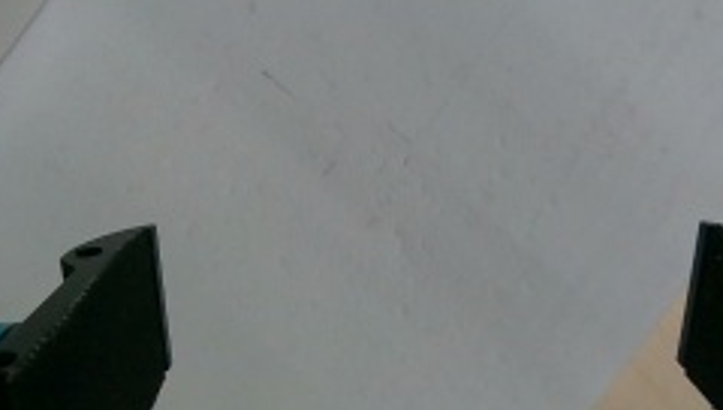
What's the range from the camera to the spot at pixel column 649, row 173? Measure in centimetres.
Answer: 26.3 centimetres
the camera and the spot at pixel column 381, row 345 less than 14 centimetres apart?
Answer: No
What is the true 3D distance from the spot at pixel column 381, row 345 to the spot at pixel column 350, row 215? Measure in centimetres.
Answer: 5.3 centimetres
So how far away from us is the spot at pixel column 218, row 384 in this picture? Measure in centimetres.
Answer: 25.8 centimetres
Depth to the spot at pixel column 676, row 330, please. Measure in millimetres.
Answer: 269 millimetres
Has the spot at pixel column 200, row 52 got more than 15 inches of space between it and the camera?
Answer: No
